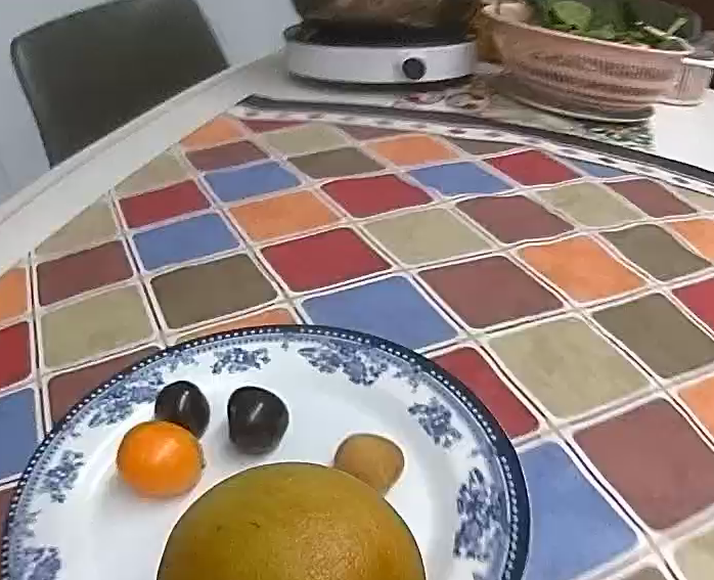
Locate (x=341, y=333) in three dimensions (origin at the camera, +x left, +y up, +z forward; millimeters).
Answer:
(8, -22, 320)

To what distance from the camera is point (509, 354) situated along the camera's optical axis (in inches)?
12.90

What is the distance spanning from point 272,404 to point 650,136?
584 millimetres

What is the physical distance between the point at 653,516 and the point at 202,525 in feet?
0.72

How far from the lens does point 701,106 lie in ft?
2.67

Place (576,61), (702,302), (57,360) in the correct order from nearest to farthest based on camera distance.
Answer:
(57,360), (702,302), (576,61)

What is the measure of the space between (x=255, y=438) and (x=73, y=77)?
29.20 inches

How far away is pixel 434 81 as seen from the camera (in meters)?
0.78

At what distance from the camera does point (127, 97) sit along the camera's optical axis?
86.1cm

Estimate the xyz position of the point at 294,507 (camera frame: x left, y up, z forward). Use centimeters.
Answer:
(1.0, -3.3, 9.2)

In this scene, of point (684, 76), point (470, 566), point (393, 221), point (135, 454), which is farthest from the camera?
point (684, 76)

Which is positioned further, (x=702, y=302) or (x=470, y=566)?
(x=702, y=302)

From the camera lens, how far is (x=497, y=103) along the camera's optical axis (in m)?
0.71

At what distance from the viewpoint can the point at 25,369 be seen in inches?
12.96

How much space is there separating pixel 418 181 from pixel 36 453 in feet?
1.18

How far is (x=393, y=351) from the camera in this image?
308mm

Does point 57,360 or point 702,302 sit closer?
point 57,360

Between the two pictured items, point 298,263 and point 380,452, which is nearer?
point 380,452

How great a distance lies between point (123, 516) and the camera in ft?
0.78

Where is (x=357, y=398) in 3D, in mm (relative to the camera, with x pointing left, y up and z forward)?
(0, -50, 292)

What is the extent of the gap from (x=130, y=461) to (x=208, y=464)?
0.04 metres

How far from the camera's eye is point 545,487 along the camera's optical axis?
254 millimetres

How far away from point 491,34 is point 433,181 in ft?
0.98
